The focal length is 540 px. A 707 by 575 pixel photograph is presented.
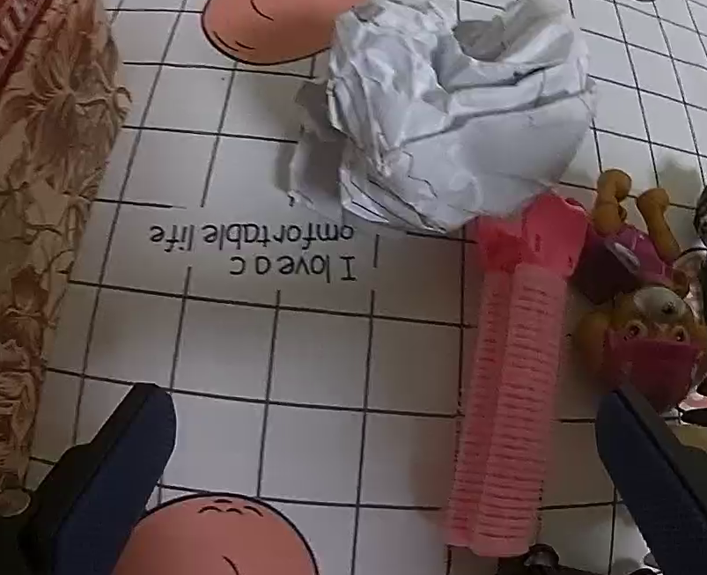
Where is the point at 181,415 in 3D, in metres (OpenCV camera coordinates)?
(-0.052, 0.039, 0.155)

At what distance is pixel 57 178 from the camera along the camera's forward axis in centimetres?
13.6

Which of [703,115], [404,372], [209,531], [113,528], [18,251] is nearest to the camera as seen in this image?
[113,528]

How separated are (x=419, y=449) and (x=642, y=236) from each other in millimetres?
100

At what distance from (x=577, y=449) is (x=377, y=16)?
14.5 centimetres

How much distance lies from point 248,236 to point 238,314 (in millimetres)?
26

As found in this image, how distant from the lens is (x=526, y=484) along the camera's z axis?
136 mm

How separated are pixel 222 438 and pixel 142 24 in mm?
163

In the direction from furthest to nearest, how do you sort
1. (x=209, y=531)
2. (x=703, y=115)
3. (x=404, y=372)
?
(x=703, y=115) → (x=404, y=372) → (x=209, y=531)

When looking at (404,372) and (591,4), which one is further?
(591,4)

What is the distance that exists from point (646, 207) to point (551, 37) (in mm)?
71

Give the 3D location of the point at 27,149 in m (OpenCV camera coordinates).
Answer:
(-0.082, -0.032, 0.114)

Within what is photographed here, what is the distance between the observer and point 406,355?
0.550 feet

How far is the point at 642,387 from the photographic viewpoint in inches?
5.54

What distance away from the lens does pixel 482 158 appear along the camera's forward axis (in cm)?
12.9

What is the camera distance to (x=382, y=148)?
127 millimetres

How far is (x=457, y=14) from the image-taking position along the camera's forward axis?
0.210m

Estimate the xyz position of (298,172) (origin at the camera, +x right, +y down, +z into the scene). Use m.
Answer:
(-0.017, -0.036, 0.169)

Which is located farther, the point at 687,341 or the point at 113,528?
the point at 687,341

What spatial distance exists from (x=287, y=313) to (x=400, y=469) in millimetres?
59

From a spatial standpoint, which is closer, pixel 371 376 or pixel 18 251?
pixel 18 251

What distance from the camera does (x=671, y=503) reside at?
7.5cm

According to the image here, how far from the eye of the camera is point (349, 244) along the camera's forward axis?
17.5 centimetres
